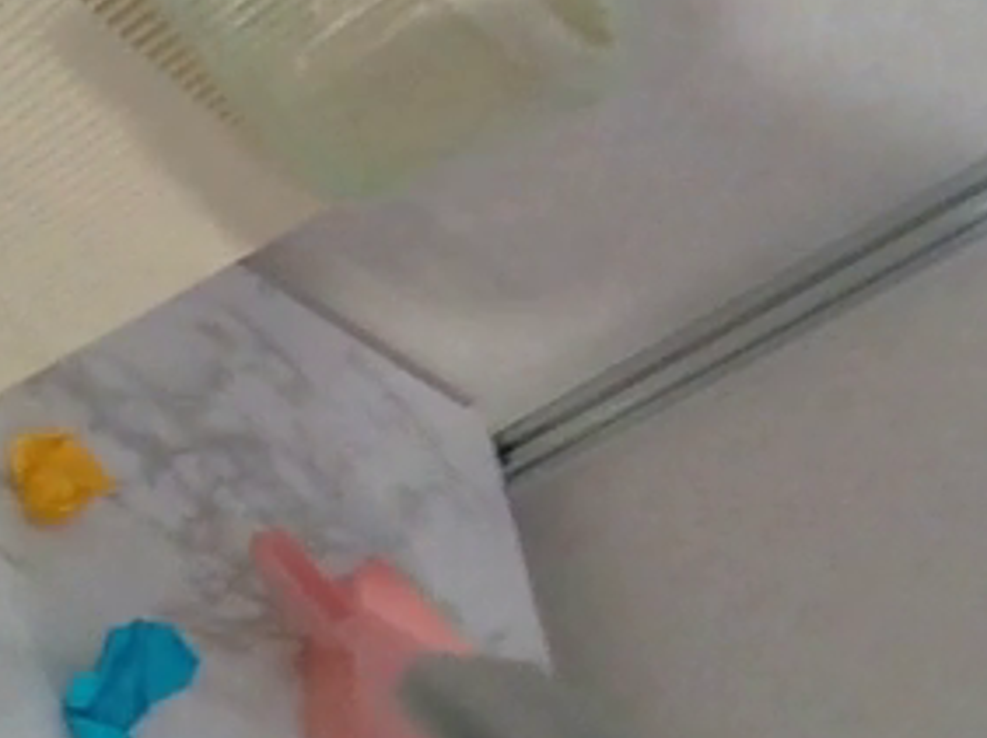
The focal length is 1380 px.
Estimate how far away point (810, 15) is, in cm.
77.4
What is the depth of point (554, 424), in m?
1.05
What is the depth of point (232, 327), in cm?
79.1
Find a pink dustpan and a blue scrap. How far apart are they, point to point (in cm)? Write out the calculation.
Pink dustpan: pixel (362, 627), depth ≈ 68.2 cm
Blue scrap: pixel (145, 666), depth ≈ 53.5 cm
Difference in the image plane ≈ 8.6 cm
Depth difference = 68.2 − 53.5 = 14.7 cm
Straight-line distance = √(difference in the image plane² + depth difference²) = √(8.6² + 14.7²) = 17.0 cm
